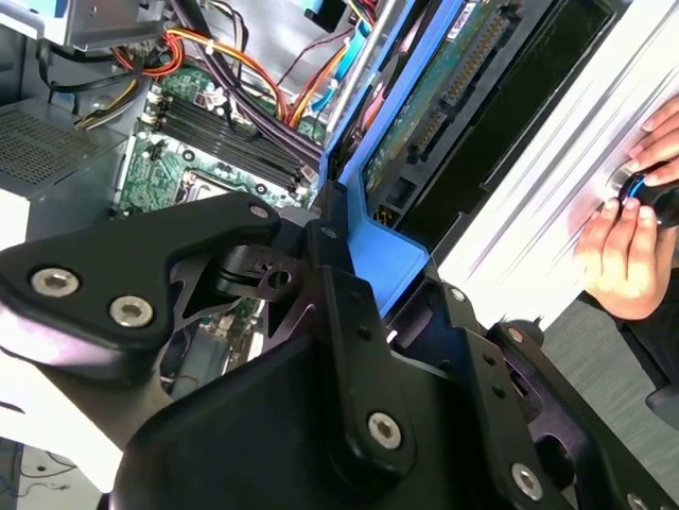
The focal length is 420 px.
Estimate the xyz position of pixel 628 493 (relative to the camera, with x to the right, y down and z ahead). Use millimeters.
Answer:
(54, 45, 78)

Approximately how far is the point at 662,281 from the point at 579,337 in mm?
1372

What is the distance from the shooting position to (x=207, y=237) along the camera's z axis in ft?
0.298

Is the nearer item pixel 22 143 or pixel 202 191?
pixel 22 143

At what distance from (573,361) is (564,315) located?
26.2cm

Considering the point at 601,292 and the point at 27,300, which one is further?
the point at 601,292

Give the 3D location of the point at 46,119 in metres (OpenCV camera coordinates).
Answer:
(-0.253, -0.115, 0.360)

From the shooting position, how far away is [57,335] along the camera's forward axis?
0.060 m

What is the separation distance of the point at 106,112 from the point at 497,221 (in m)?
0.396

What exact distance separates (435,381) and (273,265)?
50 millimetres

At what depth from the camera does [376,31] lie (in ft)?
0.787

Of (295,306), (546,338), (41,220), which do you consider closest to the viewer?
(295,306)

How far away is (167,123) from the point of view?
1.246 feet

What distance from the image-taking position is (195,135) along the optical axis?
38.6 cm

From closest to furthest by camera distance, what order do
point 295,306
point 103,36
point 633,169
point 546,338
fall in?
point 295,306
point 103,36
point 633,169
point 546,338

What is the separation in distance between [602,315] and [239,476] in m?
1.820

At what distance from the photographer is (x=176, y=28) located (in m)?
0.278

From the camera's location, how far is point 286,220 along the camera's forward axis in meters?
0.120

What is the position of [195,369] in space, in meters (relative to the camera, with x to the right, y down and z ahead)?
(-0.137, 0.112, 0.401)

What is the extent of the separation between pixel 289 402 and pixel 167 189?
0.396 meters

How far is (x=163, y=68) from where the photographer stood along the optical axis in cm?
33.6

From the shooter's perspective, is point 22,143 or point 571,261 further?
point 571,261

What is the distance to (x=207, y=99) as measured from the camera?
363 mm
